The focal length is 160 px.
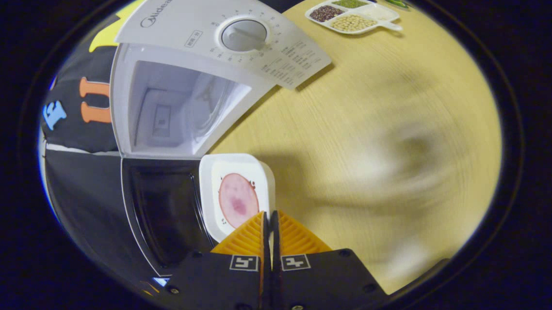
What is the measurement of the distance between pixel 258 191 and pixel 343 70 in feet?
0.657

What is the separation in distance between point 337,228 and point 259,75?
229 mm

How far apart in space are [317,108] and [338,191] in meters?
0.123

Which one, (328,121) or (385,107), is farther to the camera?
(328,121)

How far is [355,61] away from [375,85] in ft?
0.160

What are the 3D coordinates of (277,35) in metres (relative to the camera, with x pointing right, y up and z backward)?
(0.004, 0.120, -0.097)

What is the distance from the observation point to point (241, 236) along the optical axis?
0.316 ft

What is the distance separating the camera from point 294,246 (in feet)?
0.278

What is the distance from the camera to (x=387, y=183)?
133mm

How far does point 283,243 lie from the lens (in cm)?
8.9

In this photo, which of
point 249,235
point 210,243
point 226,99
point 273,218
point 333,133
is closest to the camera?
point 249,235

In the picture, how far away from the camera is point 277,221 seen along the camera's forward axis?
11.8cm

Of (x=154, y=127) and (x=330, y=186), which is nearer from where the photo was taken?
(x=330, y=186)

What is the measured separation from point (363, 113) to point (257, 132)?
0.588ft

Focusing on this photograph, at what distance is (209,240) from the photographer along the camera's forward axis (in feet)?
1.023

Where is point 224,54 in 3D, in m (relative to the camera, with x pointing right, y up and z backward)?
(-0.044, 0.100, -0.103)

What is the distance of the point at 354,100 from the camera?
156mm

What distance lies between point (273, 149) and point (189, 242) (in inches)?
13.09

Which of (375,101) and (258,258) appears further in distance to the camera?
(375,101)

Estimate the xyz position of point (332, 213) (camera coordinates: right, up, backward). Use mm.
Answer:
(74, -86, -176)

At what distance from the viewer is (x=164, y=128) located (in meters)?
0.351

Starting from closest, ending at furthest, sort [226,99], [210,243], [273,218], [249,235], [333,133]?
[249,235]
[273,218]
[333,133]
[226,99]
[210,243]

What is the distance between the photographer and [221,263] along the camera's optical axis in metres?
0.056
